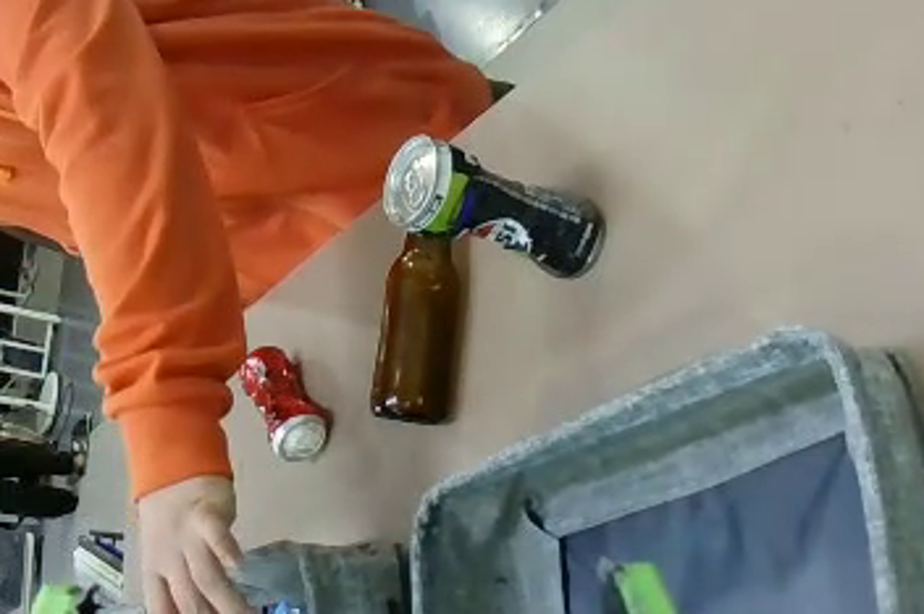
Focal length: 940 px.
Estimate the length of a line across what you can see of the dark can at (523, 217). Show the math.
True size ≈ 13.9 cm
Edges: (387, 173), (599, 243)
Size in the image = √((599 - 387)² + (243 - 173)²) = 223 px
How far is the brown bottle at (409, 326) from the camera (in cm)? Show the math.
True size ≈ 5.7 cm
Edges: (381, 322), (459, 333)
Size in the image = √((459 - 381)² + (333 - 322)²) = 79 px
Depth = focal length · true size / size in the image = 940 · 5.7 / 79 = 67.8 cm
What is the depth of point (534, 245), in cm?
56.2
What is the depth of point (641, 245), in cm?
53.9
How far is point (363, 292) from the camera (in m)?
0.821
